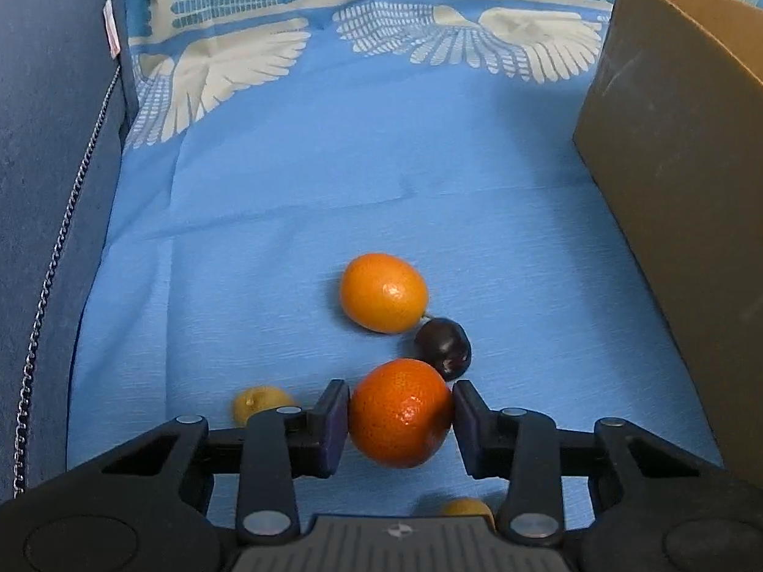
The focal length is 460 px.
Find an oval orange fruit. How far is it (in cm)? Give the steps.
Position in the image: (384, 292)
Edge pixels: (340, 283), (427, 305)
Span in the image = sqrt((427 - 340)^2 + (305 - 283)^2) = 90 px
True span: about 4.1 cm
Distance from the camera = focal length * true span / span in the image = 460 * 4.1 / 90 = 21.0 cm
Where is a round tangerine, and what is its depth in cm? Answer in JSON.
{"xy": [401, 414], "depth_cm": 13.6}
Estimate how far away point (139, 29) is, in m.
0.321
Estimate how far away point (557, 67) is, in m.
0.343
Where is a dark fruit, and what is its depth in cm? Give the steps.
Position in the image: (444, 349)
Edge pixels: (418, 328), (469, 365)
Span in the image = sqrt((469 - 418)^2 + (365 - 328)^2) = 63 px
True span: about 2.7 cm
Distance from the camera = focal length * true span / span in the image = 460 * 2.7 / 63 = 19.7 cm
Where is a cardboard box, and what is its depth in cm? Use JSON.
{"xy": [722, 238], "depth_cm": 17.5}
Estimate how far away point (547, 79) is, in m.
0.335
